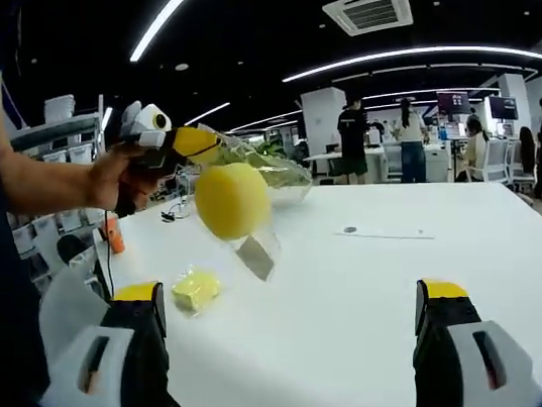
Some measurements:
[request] Out of the surface at (167, 243) and the table at (390, 286), which one is the farther away?
[reply] The surface at (167, 243)
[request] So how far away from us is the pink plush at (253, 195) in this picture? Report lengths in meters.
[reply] I'd need a view that shows the pink plush, and this one doesn't.
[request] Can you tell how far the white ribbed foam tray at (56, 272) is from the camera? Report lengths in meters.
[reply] I can't spot any white ribbed foam tray.
